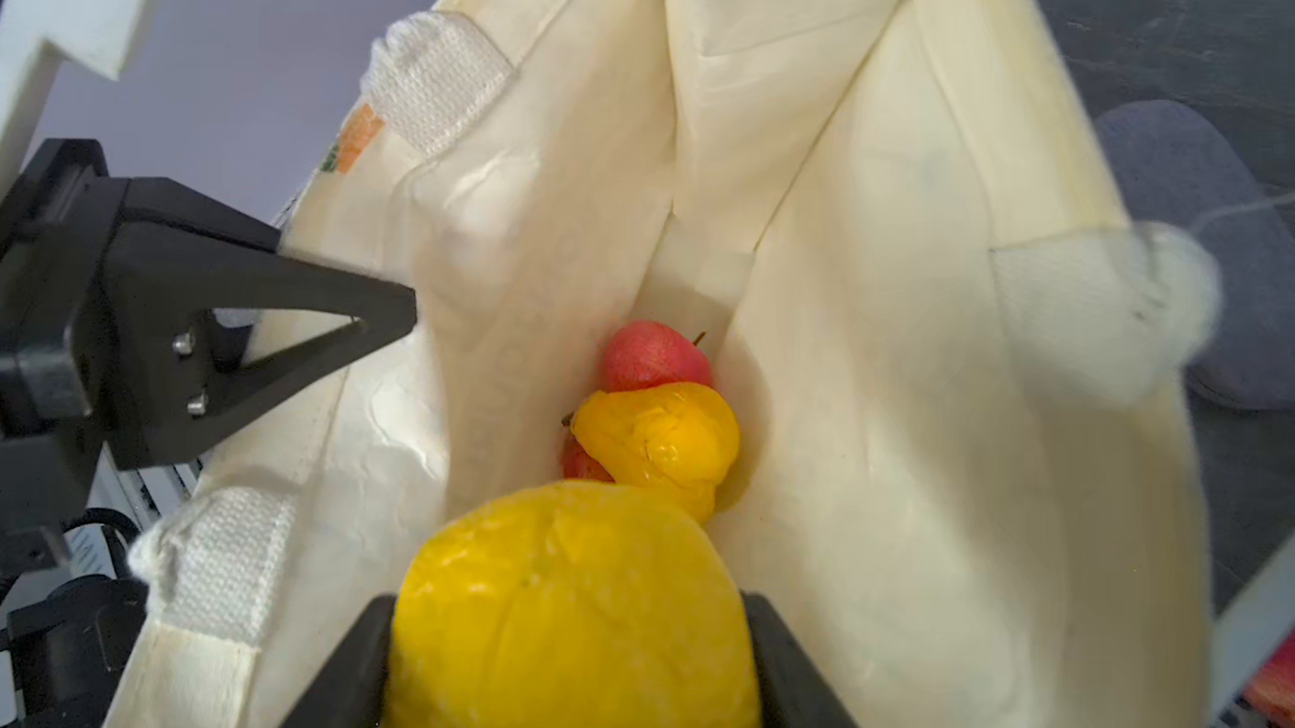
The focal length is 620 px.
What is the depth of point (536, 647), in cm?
7.7
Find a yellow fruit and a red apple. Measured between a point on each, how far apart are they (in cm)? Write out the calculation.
Yellow fruit: at (568, 700), depth ~ 7.4 cm
Red apple: at (648, 355), depth ~ 34.8 cm
Difference in the image plane ~ 4.9 cm
Depth difference = 34.8 - 7.4 = 27.4 cm
Total distance = sqrt(difference in the image plane**2 + depth difference**2) = sqrt(4.9**2 + 27.4**2) = 27.8 cm
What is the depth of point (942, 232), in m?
0.174
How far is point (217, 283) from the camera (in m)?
0.161
